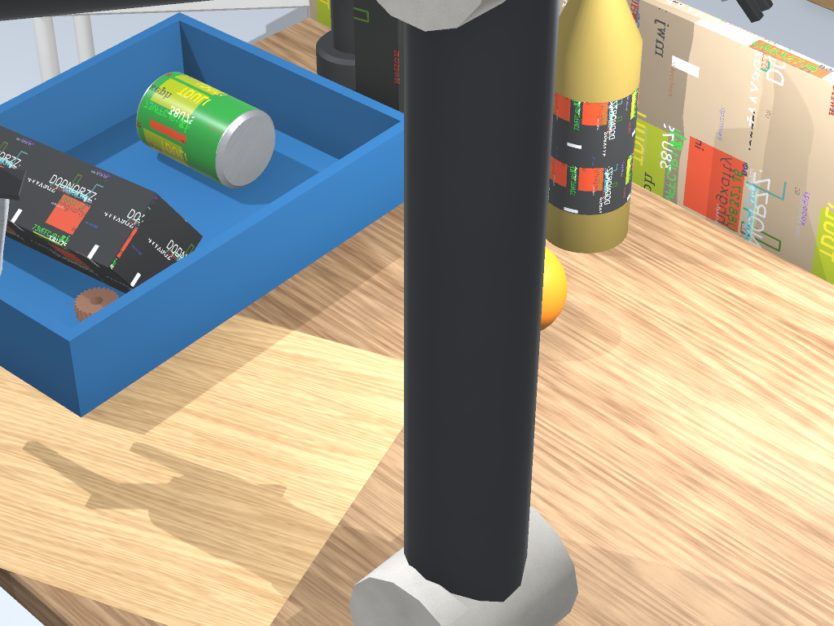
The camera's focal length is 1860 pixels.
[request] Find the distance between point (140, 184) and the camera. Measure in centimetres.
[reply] 167 centimeters.
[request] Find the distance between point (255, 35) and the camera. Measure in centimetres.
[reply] 337 centimeters.
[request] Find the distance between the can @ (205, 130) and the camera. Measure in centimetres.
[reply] 162 centimeters.
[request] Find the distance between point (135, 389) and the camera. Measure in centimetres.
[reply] 145 centimeters.
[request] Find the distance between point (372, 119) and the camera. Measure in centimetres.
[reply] 164 centimeters.
